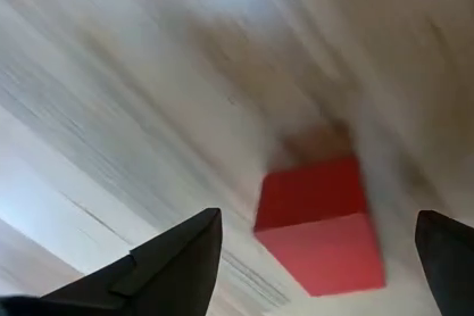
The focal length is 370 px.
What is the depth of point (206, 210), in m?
0.10
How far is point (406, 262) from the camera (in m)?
0.14
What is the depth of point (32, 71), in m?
0.10
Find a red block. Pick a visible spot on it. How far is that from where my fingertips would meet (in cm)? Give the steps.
Where the fingertips would meet: at (322, 226), depth: about 11.0 cm
Red block: at (318, 225), depth: about 10.1 cm
Ahead = object depth - fingertip depth = 10.1 - 11.0 = -0.9 cm
Right of the fingertips: about -0.2 cm
Down from the fingertips: about -0.2 cm
Straight-line distance = sqrt(ahead^2 + right^2 + down^2) = sqrt((-0.9)^2 + (-0.2)^2 + (-0.2)^2) = 0.9 cm
